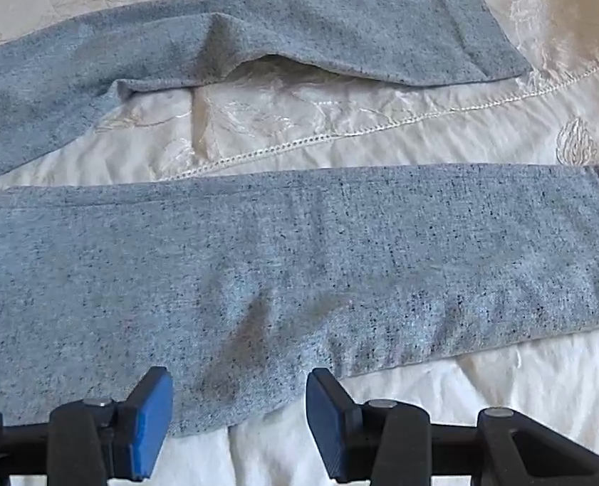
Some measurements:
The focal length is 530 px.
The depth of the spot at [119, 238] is 37.6 centimetres.
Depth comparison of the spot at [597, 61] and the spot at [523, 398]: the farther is the spot at [597, 61].
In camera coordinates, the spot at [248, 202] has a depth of 38.8 centimetres.
